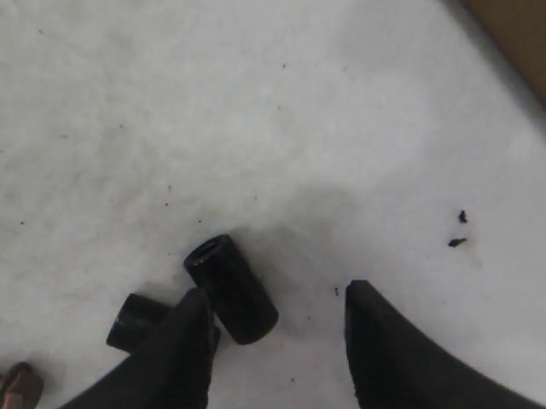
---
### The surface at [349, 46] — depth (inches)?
5.3 inches.

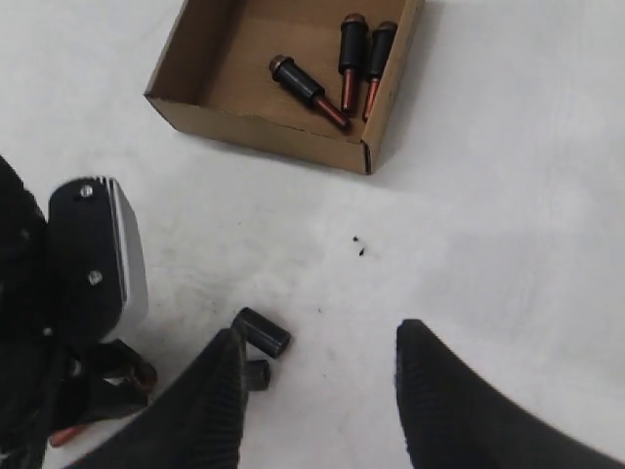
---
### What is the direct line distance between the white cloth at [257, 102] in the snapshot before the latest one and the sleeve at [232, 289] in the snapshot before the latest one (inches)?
2.4 inches.

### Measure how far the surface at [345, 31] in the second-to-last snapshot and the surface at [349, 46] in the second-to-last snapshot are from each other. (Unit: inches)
0.2 inches.

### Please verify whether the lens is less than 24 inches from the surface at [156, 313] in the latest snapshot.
Yes.

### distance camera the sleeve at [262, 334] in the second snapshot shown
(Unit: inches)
11.2 inches.

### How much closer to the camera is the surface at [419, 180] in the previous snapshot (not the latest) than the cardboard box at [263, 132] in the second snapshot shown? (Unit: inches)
6.1 inches.

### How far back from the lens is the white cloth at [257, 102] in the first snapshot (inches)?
5.4 inches.

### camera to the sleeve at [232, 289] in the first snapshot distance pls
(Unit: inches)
5.3 inches.

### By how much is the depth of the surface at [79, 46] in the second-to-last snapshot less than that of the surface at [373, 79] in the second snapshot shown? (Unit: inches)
8.2 inches.

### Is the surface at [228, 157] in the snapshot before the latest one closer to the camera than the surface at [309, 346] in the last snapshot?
Yes.

